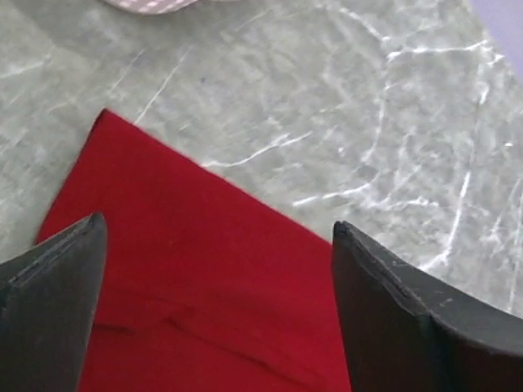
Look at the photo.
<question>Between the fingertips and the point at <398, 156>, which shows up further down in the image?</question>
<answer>The fingertips.</answer>
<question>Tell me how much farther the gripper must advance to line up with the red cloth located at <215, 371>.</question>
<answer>Approximately 0.02 m.</answer>
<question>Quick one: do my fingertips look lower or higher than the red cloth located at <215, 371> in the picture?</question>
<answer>Higher.</answer>
